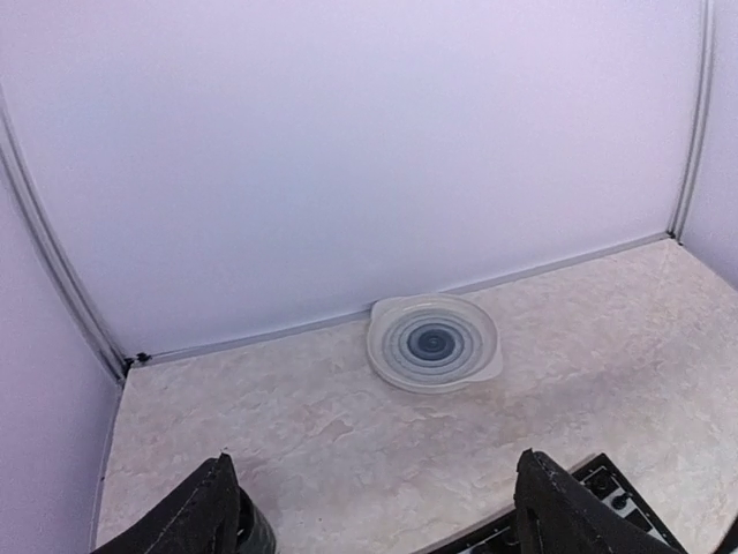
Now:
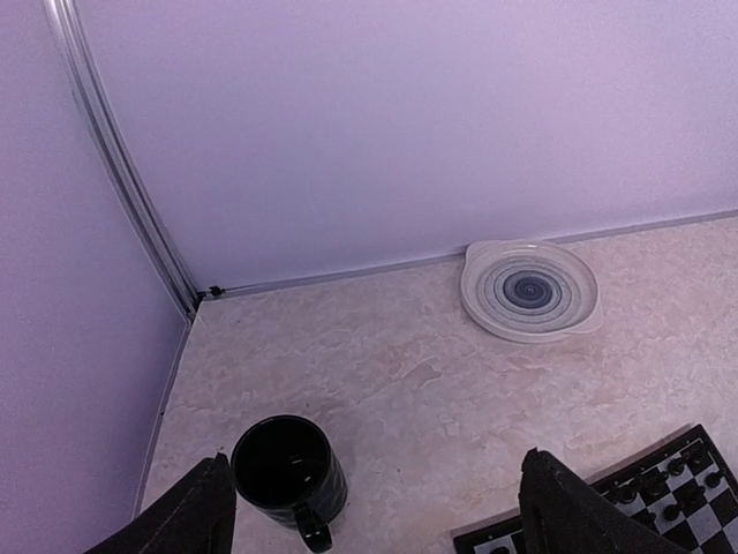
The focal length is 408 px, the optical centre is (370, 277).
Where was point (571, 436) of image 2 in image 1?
[478, 476]
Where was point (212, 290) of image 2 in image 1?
[139, 356]
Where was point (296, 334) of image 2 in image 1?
[219, 398]
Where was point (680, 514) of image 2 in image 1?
hidden
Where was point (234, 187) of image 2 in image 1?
[152, 261]
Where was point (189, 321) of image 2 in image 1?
[120, 387]
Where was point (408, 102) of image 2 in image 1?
[309, 174]
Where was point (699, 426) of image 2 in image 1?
[602, 455]
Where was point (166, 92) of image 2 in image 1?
[85, 172]
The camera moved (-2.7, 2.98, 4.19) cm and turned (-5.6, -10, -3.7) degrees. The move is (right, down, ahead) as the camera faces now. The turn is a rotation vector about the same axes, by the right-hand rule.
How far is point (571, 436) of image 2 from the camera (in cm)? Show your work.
In image 1: (478, 476)
Lens distortion: too large to triangulate
Depth by eye ~ 35.7 cm
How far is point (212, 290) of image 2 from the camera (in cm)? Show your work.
In image 1: (139, 356)
Lens distortion: too large to triangulate
Depth by eye ~ 66.2 cm
